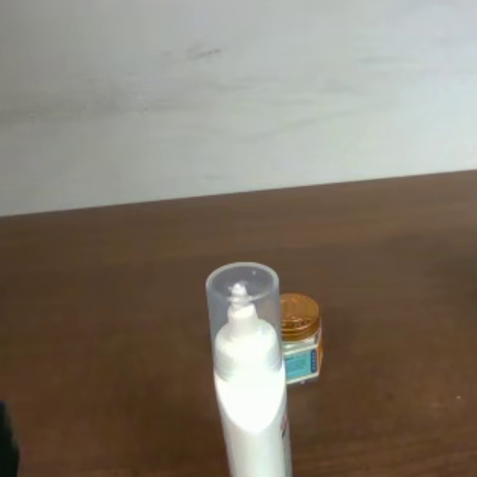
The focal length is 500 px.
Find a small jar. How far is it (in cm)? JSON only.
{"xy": [299, 308], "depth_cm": 31.7}
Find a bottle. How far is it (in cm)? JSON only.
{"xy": [243, 284], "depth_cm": 19.2}
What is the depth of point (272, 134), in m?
0.60
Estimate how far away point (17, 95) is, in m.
0.56
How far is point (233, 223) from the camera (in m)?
0.56
